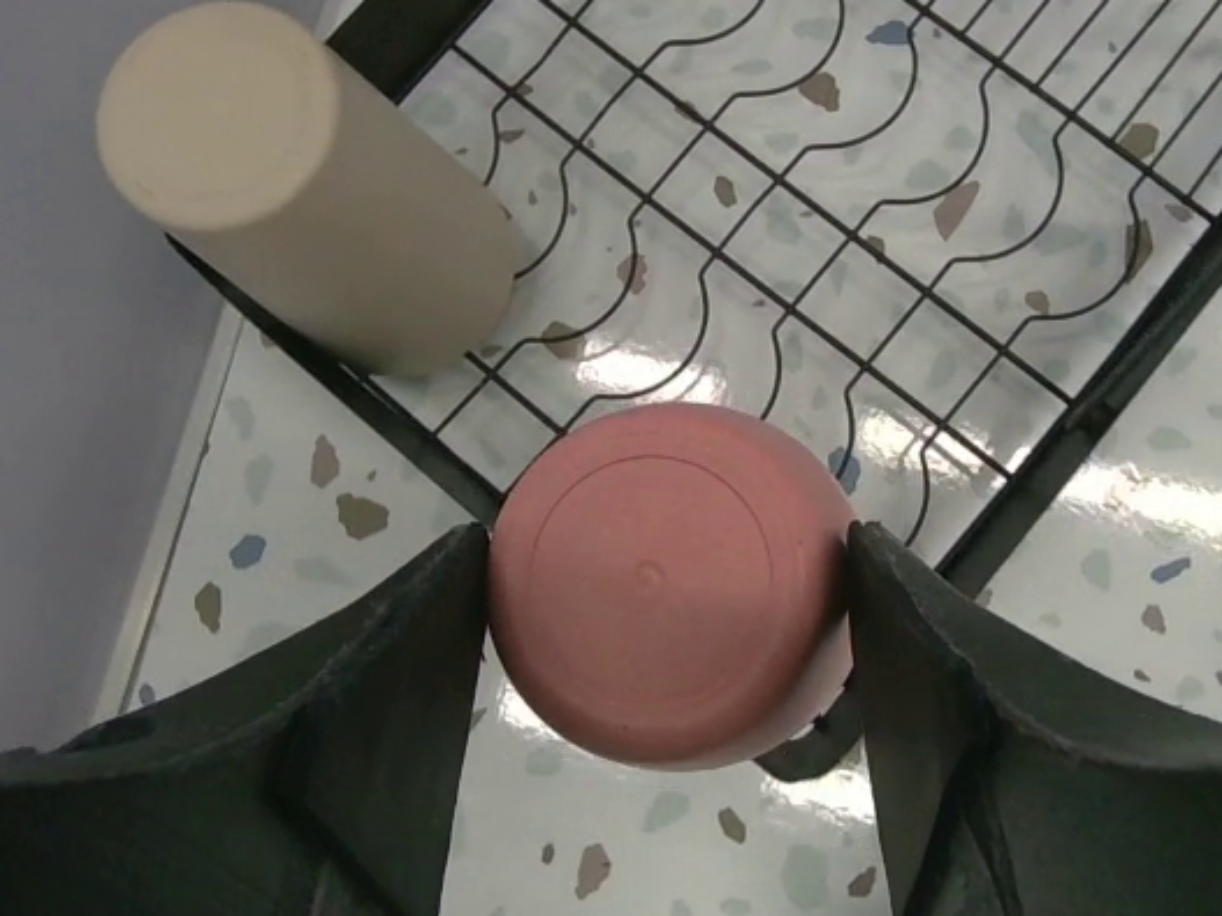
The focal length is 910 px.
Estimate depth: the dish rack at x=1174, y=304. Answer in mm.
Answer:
298 mm, roughly.
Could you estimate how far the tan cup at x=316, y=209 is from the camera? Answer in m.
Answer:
0.224 m from the camera.
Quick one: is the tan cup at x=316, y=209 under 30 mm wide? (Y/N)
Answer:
N.
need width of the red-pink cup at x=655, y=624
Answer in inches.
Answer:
That'd be about 2.1 in.
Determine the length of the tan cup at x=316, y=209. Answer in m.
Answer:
Roughly 0.146 m at its longest.
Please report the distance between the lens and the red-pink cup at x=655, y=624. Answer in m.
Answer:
Close to 0.133 m.
